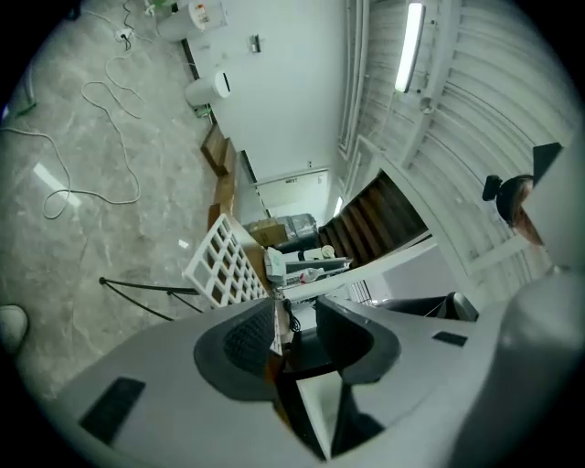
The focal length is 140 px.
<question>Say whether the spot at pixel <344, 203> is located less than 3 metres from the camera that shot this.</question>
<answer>No.</answer>
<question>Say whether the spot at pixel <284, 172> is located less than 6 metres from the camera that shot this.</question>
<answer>Yes.</answer>
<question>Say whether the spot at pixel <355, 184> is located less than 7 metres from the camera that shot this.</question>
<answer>Yes.</answer>
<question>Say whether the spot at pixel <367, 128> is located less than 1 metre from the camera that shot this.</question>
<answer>No.</answer>
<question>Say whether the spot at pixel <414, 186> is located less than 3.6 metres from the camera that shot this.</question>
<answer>Yes.</answer>
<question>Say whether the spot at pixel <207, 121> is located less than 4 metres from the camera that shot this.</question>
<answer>Yes.</answer>
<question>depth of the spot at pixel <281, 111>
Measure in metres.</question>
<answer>Approximately 2.07 metres.</answer>
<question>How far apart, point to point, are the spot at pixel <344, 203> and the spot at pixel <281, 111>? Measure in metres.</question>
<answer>Approximately 2.88 metres.</answer>
